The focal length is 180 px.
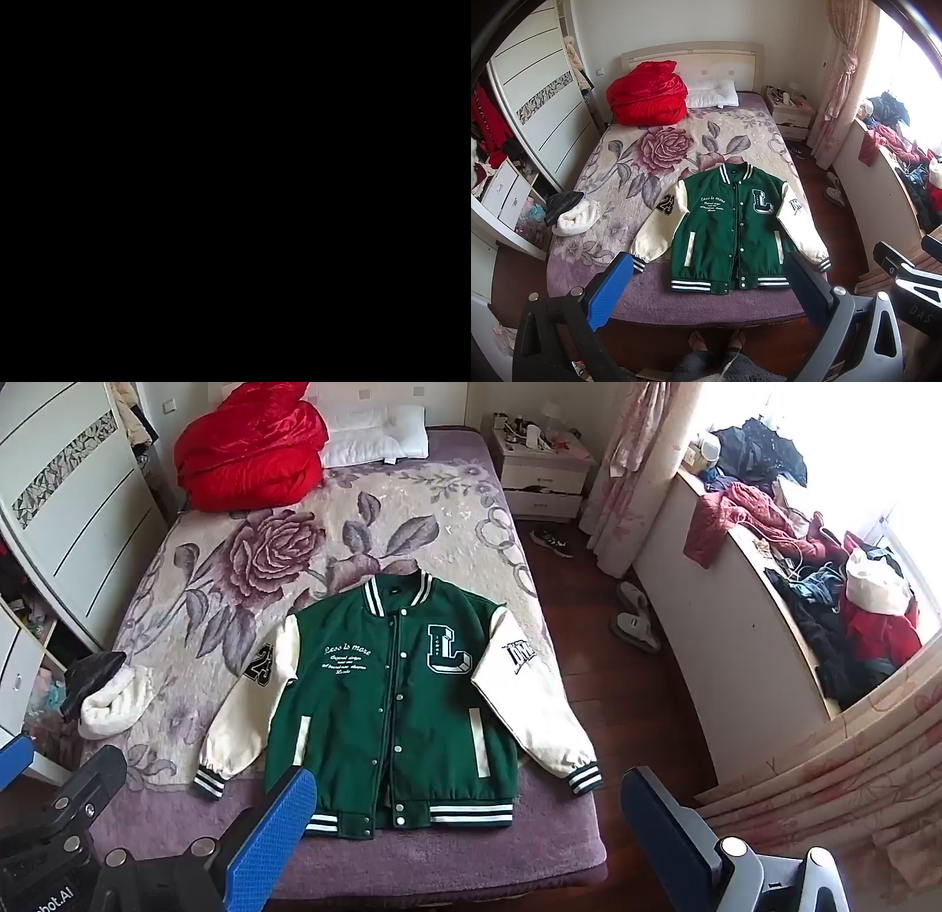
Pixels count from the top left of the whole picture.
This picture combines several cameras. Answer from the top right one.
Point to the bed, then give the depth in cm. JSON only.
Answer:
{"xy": [654, 297], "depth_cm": 57.3}

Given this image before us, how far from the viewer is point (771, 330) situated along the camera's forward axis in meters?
0.756

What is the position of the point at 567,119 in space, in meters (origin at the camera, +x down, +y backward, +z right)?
(-0.669, -1.108, -1.184)

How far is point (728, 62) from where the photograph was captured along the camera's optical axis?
1244mm

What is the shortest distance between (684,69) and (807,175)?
1430 millimetres

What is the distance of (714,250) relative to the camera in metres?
0.656

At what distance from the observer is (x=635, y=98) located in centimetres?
100.6

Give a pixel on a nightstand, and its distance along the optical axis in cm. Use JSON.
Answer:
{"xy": [789, 118], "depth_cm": 142.1}

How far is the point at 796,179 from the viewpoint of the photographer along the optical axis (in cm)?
86.7

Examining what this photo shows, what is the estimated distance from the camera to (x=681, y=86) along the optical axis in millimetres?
1148

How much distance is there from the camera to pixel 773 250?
25.29 inches

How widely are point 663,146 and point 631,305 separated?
86.7 centimetres

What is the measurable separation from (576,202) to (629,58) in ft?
4.412

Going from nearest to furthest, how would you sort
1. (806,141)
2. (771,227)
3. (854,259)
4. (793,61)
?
(771,227) → (854,259) → (793,61) → (806,141)

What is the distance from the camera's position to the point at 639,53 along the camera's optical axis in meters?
1.128

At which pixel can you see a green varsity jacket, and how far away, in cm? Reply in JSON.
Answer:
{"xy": [727, 223], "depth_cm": 72.7}

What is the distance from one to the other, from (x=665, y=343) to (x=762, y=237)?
79.8cm

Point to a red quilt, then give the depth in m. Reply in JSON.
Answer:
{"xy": [647, 94], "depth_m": 1.014}

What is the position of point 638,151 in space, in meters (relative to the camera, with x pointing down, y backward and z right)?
(-0.281, -1.030, -0.412)

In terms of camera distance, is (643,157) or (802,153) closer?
(643,157)

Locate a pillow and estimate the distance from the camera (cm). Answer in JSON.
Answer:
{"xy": [712, 94], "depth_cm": 130.2}

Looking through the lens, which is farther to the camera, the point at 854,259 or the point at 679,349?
the point at 854,259
